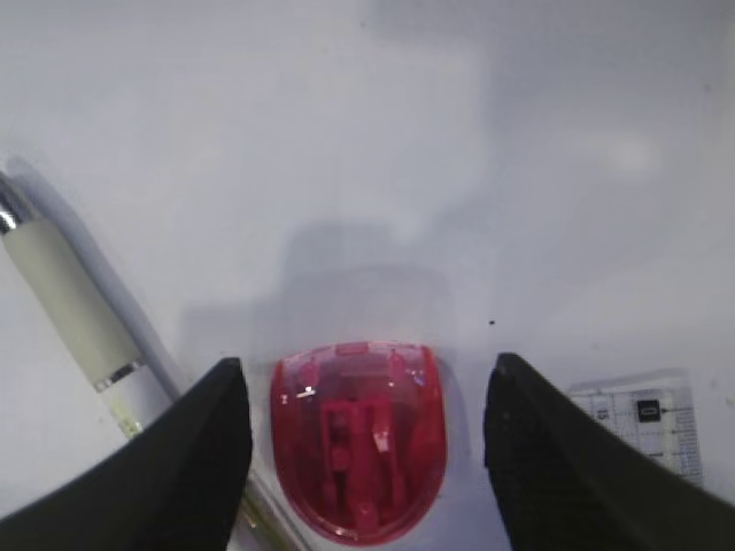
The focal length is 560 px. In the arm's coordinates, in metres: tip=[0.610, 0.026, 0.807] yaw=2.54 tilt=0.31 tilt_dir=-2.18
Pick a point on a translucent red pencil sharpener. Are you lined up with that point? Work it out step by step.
Translucent red pencil sharpener: at (356, 406)
Where the gripper would land: (363, 370)
Error right in the picture ≈ -0.001 m
Error up in the picture ≈ -0.008 m
Picture right, in the arm's axes = (cos(yaw), sin(yaw)) = (cos(2.54), sin(2.54)) = (-0.824, 0.566)
Picture up, in the arm's axes = (-sin(yaw), cos(yaw)) = (-0.566, -0.824)
Move = error right * picture right + error up * picture up = -0.001 * (-0.824, 0.566) + (-0.008) * (-0.566, -0.824) = (0.005, 0.006) m
New position = tip + move = (0.610, 0.026) + (0.005, 0.006) = (0.615, 0.032) m
Length of the move = sqrt(0.005^2 + 0.006^2) = 0.008 m
Lined up (within 0.02 m)? 0.008 < 0.02, so yes
